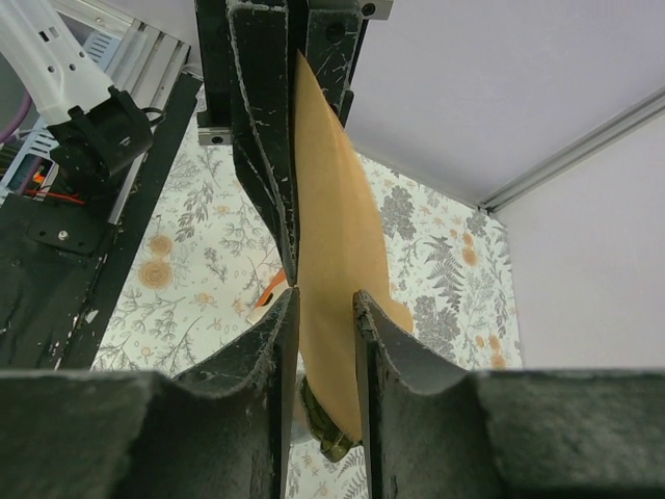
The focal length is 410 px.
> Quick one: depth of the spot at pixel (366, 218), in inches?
It's about 6.2 in away.
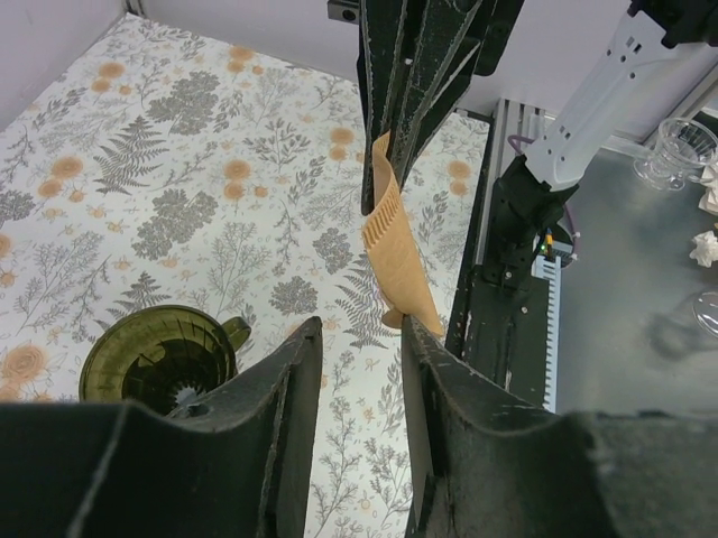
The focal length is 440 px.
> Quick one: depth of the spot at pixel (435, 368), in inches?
It's about 3.8 in away.
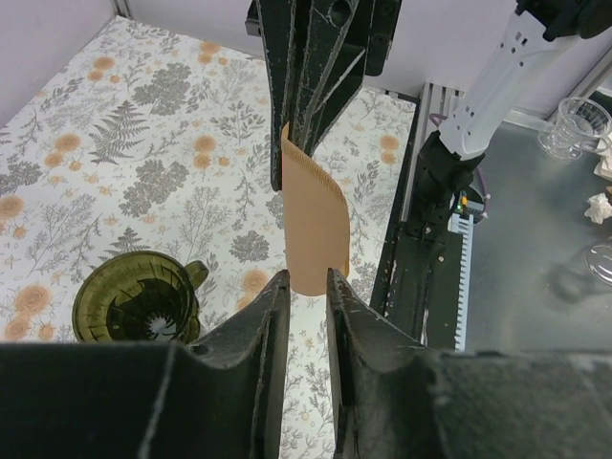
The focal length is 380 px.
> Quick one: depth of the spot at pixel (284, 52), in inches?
It's about 6.1 in away.
